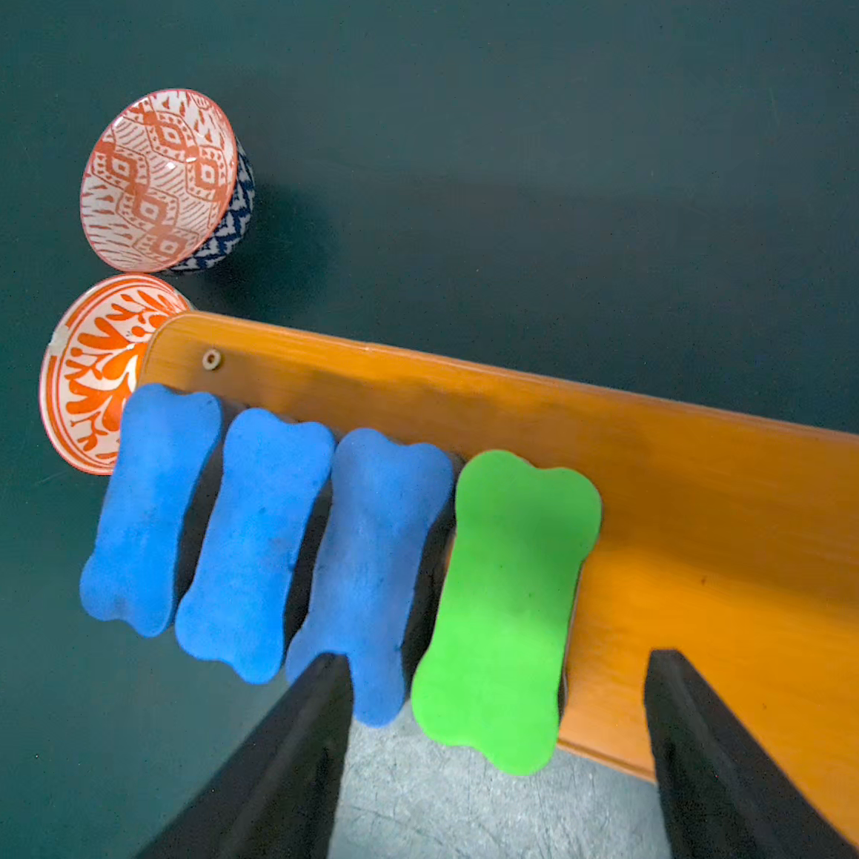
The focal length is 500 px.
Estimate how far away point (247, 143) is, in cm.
38.6
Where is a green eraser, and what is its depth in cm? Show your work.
Position in the image: (505, 609)
Edges: (440, 597), (570, 627)
Size in the image = √((570 - 440)² + (627 - 597)²) = 133 px
Physical size ≈ 3.5 cm
Depth = focal length · physical size / size in the image = 500 · 3.5 / 133 = 13.2 cm
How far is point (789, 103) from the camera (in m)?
0.302
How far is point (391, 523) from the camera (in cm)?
14.3
